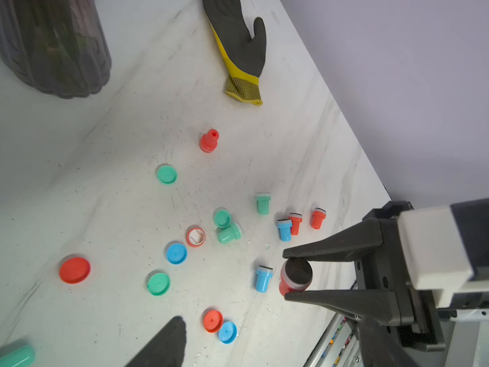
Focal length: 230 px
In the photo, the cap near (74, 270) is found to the left of the gripper.
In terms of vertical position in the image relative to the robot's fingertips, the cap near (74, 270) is further up.
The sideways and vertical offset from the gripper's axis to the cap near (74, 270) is 0.22 meters to the left and 0.09 meters down.
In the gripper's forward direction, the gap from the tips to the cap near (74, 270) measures 0.13 meters.
